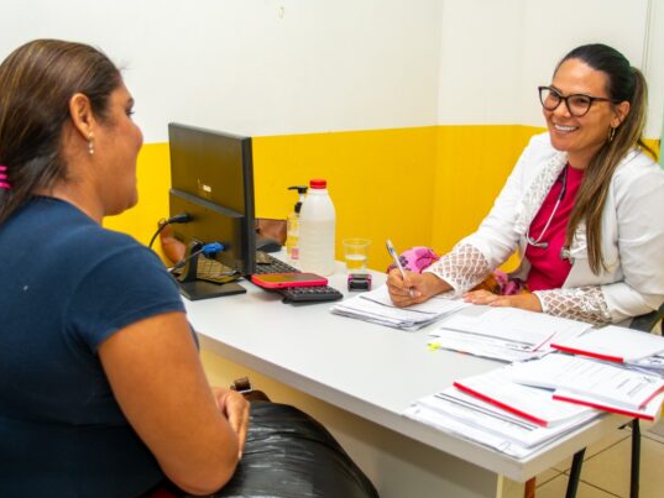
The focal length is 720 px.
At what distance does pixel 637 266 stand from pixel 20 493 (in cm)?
153

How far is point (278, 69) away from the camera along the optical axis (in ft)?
8.59

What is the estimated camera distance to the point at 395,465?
1425mm

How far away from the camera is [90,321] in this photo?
0.90 m

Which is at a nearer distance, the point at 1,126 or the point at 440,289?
the point at 1,126

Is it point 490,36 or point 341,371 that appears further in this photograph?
point 490,36

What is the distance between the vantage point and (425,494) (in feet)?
4.45

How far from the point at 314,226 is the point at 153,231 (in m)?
0.60

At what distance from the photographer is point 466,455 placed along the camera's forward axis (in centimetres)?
113

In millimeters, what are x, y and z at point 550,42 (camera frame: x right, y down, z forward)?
(930, -878, 3038)

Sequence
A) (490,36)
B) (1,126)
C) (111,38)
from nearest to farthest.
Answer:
(1,126)
(111,38)
(490,36)

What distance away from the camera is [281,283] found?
1.84m

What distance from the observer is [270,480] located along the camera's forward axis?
43.6 inches

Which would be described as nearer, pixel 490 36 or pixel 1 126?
pixel 1 126

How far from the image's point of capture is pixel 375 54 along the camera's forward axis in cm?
295

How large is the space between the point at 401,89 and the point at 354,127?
1.06 feet

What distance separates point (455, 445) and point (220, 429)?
374mm

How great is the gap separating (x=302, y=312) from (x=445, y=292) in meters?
0.42

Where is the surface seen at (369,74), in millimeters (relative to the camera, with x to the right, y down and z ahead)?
(153, -718, 2938)

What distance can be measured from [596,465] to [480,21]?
188cm

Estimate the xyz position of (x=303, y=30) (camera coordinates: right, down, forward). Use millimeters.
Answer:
(-107, -819, 2664)

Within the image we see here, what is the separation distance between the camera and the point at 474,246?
209cm

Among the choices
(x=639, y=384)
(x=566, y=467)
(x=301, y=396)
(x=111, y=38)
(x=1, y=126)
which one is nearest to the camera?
(x=1, y=126)
